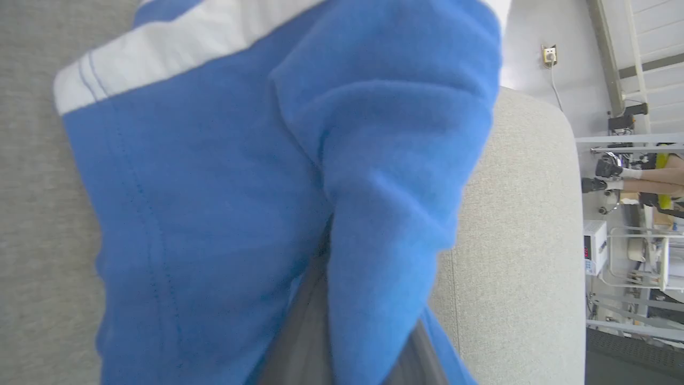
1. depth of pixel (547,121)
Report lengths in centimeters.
About 40.3 cm from the camera.
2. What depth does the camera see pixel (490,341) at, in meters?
I'd say 0.345 m.
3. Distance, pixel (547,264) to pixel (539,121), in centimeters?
Estimated: 22.3 cm.
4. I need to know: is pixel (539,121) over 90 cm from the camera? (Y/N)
N
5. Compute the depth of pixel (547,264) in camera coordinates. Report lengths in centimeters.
About 40.9 cm.
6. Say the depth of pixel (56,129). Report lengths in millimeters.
98 mm, roughly.
